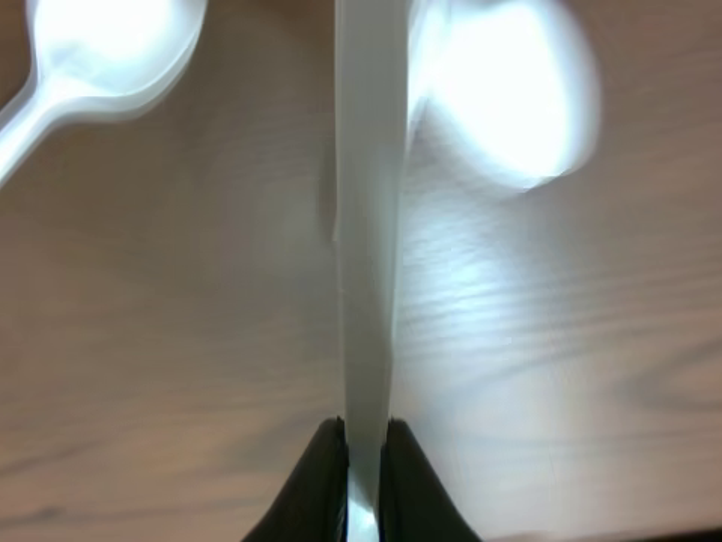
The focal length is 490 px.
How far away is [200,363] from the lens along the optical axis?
225 mm

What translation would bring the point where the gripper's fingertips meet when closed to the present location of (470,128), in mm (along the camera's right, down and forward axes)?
(40, -84, 76)

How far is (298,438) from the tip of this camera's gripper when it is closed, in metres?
0.175

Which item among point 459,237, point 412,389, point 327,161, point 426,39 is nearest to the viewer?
point 426,39

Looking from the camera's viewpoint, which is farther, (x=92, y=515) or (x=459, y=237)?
(x=92, y=515)

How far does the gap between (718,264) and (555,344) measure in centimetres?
7.6

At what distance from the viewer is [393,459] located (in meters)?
0.073

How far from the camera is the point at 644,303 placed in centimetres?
22.2

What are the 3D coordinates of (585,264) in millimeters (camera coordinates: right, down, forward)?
(96, -3, 208)

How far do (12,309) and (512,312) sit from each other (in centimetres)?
21.5

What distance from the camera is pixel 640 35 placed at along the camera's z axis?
0.524 ft

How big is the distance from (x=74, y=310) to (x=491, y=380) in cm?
19.3

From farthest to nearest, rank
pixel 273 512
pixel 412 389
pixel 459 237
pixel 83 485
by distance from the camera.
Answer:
pixel 83 485 > pixel 412 389 > pixel 459 237 > pixel 273 512

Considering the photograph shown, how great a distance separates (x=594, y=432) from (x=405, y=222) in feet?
0.576

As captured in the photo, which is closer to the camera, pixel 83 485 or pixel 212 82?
pixel 212 82

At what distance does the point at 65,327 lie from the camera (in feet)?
0.686

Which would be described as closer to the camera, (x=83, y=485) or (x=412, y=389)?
(x=412, y=389)

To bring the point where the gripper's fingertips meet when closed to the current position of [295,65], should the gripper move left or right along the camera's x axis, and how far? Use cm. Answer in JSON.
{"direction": "left", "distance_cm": 2.0}

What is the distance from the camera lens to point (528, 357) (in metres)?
0.236

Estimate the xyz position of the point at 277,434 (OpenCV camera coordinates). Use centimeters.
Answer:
(-4.4, 8.5, 25.5)

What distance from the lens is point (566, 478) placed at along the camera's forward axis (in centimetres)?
29.3

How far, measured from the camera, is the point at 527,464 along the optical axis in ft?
0.928

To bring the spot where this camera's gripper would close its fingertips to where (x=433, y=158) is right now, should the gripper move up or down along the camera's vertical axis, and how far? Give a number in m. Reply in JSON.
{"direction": "up", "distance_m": 0.075}

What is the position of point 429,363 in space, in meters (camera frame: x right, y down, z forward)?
(0.033, 0.044, 0.234)

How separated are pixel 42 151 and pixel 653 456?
343 millimetres

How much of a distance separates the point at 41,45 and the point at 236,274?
0.326 feet

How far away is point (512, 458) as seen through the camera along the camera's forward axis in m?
0.278
